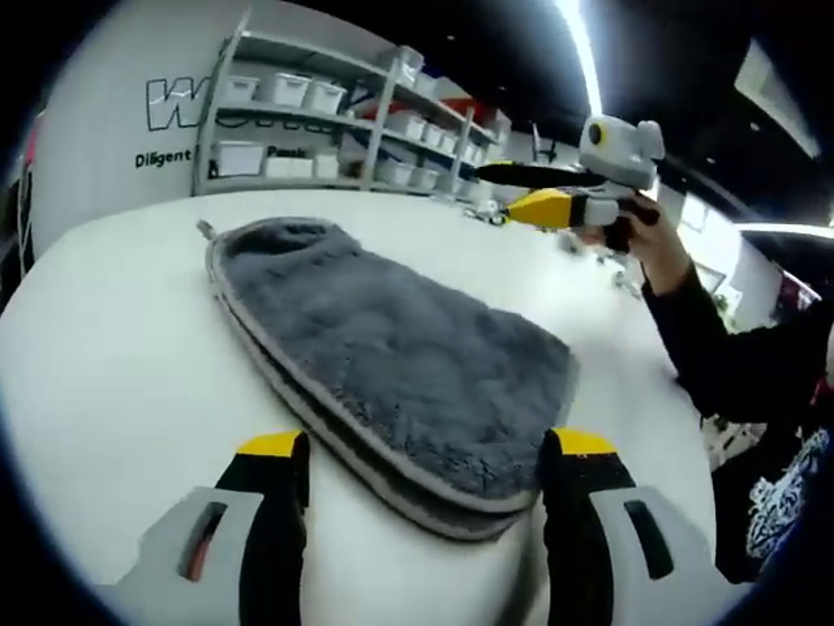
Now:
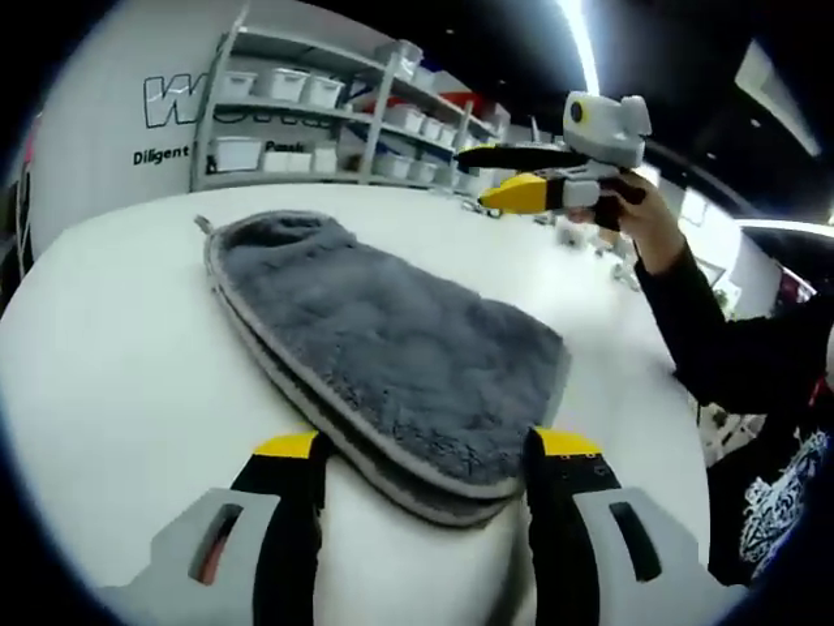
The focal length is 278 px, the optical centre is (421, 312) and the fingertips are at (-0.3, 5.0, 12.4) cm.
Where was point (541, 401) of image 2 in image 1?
[551, 410]
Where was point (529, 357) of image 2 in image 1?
[539, 368]
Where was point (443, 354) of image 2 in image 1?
[454, 365]
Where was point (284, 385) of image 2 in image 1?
[290, 398]
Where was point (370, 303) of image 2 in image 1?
[378, 312]
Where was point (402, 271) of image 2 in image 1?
[409, 280]
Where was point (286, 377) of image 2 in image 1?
[291, 389]
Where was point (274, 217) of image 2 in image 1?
[278, 223]
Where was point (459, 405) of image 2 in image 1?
[471, 416]
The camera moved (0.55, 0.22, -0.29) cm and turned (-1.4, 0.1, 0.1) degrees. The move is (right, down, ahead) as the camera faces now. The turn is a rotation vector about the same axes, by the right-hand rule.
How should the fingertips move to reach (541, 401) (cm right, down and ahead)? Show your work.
Match in image 1: (551, 410)
Lens distortion: too large to triangulate
Depth ~ 14.8 cm
Right of the camera ~ 7.1 cm
Down from the camera ~ 5.3 cm
From the fingertips = (right, down, depth) - fingertips = (7.1, 5.3, 14.8) - (-0.3, 5.0, 12.4) = (7.4, 0.3, 2.4) cm
Between the fingers? no
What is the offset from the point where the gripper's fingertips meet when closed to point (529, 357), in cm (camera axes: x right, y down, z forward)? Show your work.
Match in image 1: (539, 368)
Lens distortion: small
Corrected for the turn = (539, 368) rotated by (1.4, -0.1, -0.1) degrees = (538, 361)
Disparity in x = 538 - 529 = 9 px, too small to triangulate
Depth ~ 17.8 cm
Right of the camera ~ 7.4 cm
Down from the camera ~ 3.1 cm
From the fingertips = (right, down, depth) - fingertips = (7.4, 3.1, 17.8) - (-0.3, 5.0, 12.4) = (7.7, -1.9, 5.4) cm
Between the fingers? no
